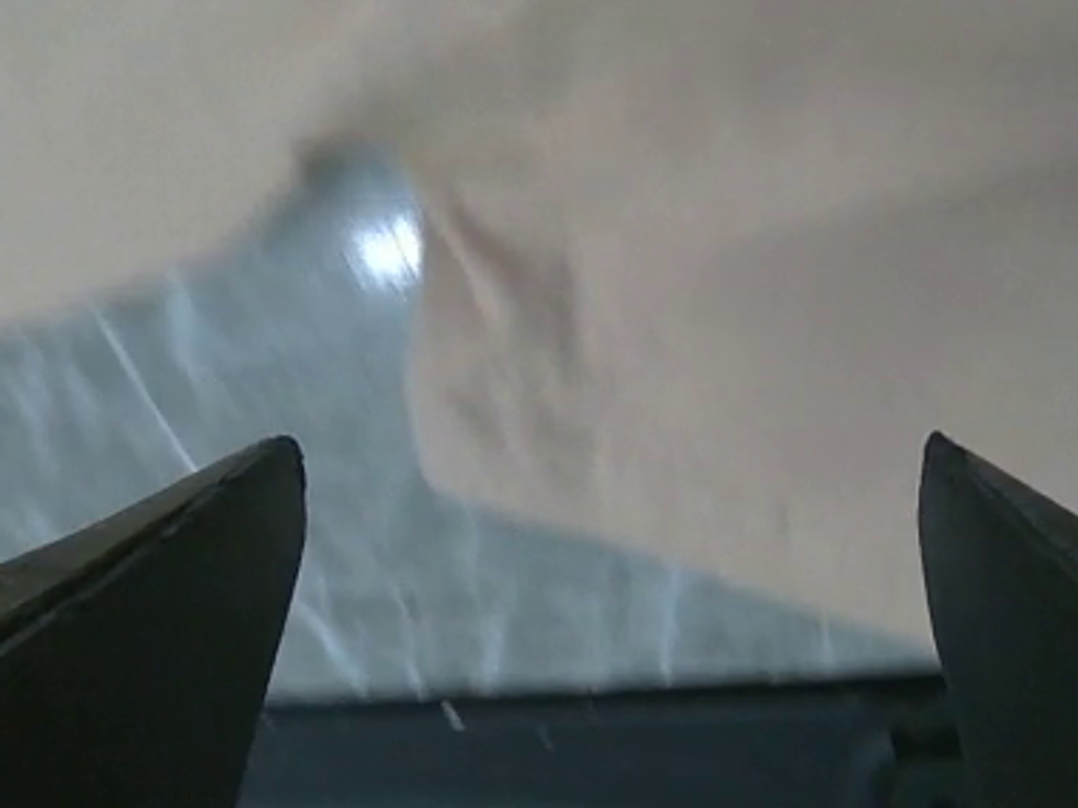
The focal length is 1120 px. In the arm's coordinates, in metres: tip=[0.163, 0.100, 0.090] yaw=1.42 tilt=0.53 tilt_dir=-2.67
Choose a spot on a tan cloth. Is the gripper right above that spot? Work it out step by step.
Tan cloth: at (880, 49)
Going straight down, the gripper lands at: (754, 255)
Offset right in the picture ≈ 0.021 m
Offset up in the picture ≈ 0.041 m
Picture right, in the arm's axes = (cos(yaw), sin(yaw)) = (cos(1.42), sin(1.42)) = (0.150, 0.989)
Picture up, in the arm's axes = (-sin(yaw), cos(yaw)) = (-0.989, 0.150)
Move = offset right × picture right + offset up × picture up = 0.021 × (0.150, 0.989) + 0.041 × (-0.989, 0.150) = (-0.037, 0.027) m
Goal = tip + move = (0.163, 0.100) + (-0.037, 0.027) = (0.126, 0.127) m
Distance to move = √((-0.037)² + 0.027²) = 0.046 m
Lined up (within 0.02 m)? 0.046 ≥ 0.02, so no
